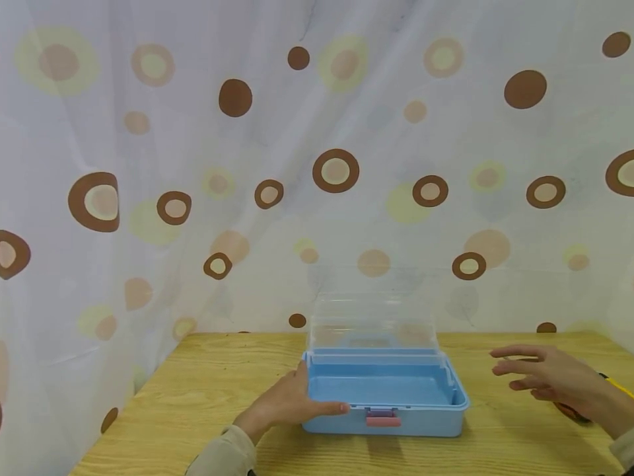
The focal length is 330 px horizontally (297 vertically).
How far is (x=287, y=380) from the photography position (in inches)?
19.87

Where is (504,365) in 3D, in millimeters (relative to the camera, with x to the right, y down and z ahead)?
(275, 207, 478)

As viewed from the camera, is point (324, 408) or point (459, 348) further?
point (459, 348)

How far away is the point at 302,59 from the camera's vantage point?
0.630m

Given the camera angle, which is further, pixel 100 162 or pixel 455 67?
pixel 455 67

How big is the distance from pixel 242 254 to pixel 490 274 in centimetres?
56.8

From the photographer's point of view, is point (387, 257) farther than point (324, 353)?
Yes

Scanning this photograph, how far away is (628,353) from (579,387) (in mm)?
453

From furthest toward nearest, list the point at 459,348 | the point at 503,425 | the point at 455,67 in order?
the point at 459,348 > the point at 455,67 > the point at 503,425

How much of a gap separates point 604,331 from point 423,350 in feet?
1.575

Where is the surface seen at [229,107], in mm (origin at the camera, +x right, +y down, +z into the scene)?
(-169, -280, 633)

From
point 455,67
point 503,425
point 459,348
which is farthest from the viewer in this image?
point 459,348

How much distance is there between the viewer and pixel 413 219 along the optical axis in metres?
0.723

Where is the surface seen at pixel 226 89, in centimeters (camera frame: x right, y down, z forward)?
(-17.1, -31.2, 62.2)

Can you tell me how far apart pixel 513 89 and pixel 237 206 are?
60.6cm

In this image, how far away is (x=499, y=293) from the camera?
0.748 m

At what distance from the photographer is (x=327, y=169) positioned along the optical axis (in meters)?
0.697

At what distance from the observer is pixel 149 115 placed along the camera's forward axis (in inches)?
23.32

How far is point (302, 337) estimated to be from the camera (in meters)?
0.794

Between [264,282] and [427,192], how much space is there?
43.6 centimetres

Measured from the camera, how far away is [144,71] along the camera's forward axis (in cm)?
56.3

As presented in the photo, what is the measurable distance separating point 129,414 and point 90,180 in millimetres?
455

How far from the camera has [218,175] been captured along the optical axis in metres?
0.689
